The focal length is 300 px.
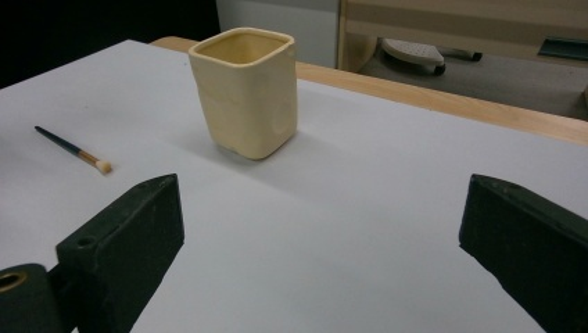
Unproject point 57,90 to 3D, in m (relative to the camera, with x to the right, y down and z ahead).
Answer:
(-0.368, -0.118, 0.467)

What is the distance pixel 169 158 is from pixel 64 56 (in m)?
1.275

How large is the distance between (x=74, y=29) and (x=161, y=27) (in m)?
0.389

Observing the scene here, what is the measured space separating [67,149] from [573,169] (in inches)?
21.24

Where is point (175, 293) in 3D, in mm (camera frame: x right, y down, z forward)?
(-85, 91, 215)

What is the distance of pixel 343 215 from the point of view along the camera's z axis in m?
0.262

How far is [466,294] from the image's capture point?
0.207m

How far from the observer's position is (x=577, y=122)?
0.376 meters

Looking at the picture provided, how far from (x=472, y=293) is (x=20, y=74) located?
153.4cm

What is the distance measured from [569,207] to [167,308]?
1.103ft

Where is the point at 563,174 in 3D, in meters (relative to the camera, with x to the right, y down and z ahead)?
(0.262, 0.008, 0.290)

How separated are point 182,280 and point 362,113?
0.281m

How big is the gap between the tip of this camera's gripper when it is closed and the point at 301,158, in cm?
21.0

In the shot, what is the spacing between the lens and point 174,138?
14.16 inches

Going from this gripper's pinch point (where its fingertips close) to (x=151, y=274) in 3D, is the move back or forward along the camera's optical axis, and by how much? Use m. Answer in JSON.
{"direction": "back", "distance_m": 0.038}

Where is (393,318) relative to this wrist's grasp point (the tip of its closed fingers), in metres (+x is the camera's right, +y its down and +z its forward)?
(0.057, 0.094, 0.085)

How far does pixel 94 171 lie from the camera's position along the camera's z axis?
0.319 meters

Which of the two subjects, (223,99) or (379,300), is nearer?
(379,300)

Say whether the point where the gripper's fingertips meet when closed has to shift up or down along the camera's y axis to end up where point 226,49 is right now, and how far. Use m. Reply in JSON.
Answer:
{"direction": "up", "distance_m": 0.129}

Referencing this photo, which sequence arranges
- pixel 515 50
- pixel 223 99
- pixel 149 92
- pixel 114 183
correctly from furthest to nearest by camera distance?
pixel 515 50 → pixel 149 92 → pixel 114 183 → pixel 223 99

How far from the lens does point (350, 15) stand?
1.413 meters

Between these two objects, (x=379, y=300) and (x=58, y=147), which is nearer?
(x=379, y=300)

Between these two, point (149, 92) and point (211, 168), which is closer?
point (211, 168)

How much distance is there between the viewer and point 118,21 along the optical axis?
4.376ft

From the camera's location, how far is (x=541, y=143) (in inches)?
12.82

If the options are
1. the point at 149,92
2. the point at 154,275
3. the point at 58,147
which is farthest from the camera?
the point at 149,92

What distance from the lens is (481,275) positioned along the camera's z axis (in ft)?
0.711
